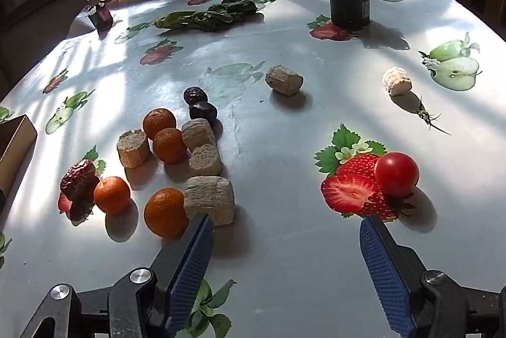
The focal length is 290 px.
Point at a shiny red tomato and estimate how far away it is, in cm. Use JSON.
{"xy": [397, 173], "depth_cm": 18.0}
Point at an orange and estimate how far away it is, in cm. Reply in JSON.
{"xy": [166, 220], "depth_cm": 17.7}
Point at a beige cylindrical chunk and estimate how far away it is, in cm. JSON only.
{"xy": [132, 145], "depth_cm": 23.9}
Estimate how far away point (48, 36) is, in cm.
126.4
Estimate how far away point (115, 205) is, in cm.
20.2
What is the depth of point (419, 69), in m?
0.29
